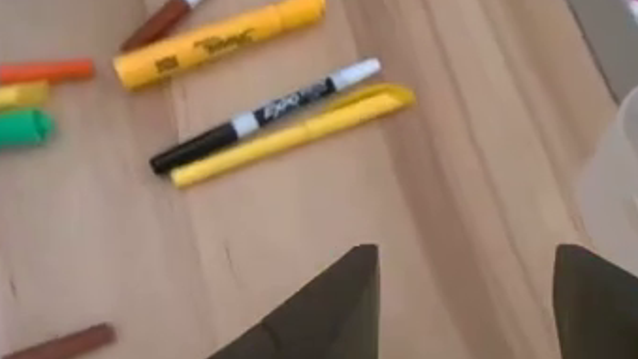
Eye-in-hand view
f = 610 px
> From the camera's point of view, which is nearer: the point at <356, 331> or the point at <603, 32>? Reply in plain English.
The nearer to the camera, of the point at <356, 331> and the point at <603, 32>, is the point at <356, 331>.
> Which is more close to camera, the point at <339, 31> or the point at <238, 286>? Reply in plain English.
Weighing the point at <339, 31> against the point at <238, 286> for camera distance, the nearer is the point at <238, 286>.
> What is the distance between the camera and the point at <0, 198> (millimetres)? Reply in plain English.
Relative to the camera, the point at <0, 198> sits at a depth of 335 mm.
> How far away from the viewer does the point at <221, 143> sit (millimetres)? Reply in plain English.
The depth of the point at <221, 143> is 337 mm.
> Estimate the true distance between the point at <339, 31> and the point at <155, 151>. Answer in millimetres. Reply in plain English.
The direct distance between the point at <339, 31> and the point at <155, 151> works out to 126 mm.
